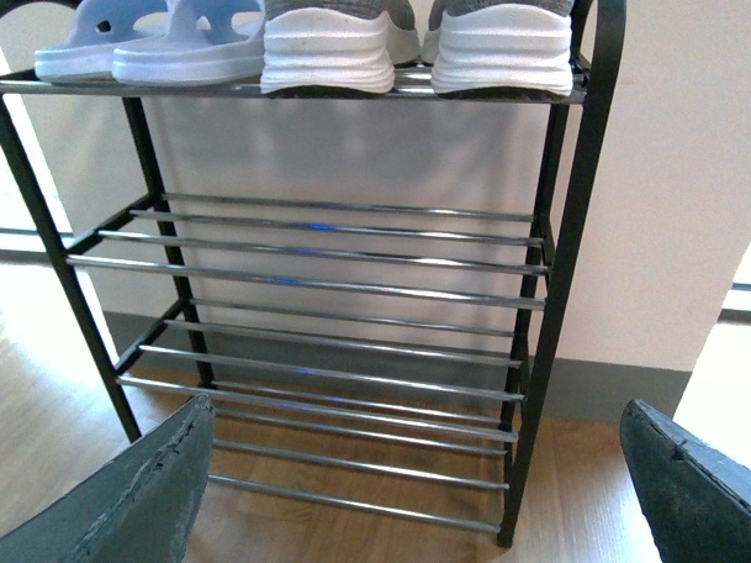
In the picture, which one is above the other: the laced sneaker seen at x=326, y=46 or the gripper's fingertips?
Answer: The laced sneaker seen at x=326, y=46.
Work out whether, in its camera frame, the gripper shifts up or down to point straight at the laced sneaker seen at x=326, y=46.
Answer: Up.
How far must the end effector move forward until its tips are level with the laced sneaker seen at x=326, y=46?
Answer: Approximately 11.5 in.
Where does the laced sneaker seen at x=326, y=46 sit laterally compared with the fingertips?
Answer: Left by 1.7 in.
